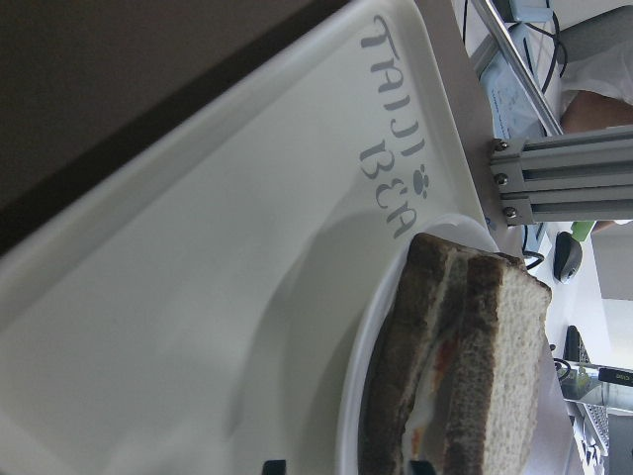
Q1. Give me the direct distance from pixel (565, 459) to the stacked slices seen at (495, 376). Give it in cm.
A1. Approx. 46.1 cm

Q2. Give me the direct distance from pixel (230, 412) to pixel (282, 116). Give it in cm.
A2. Approx. 11.6 cm

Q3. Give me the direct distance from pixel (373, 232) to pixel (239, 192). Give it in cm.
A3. Approx. 9.0 cm

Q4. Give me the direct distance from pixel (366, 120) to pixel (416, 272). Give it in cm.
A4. Approx. 8.2 cm

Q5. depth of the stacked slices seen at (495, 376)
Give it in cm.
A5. Approx. 18.7 cm

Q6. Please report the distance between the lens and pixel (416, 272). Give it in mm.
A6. Approx. 212 mm

